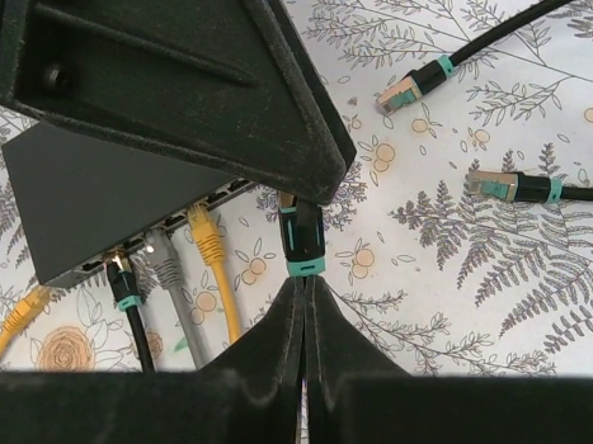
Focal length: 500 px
Q: Give the along-axis distance from the fingertip plane to the yellow plug located at [32, 305].
A: 2.9 inches
Q: In the photo, does the yellow plug located at [32, 305] appear to the left of the hand?
A: Yes
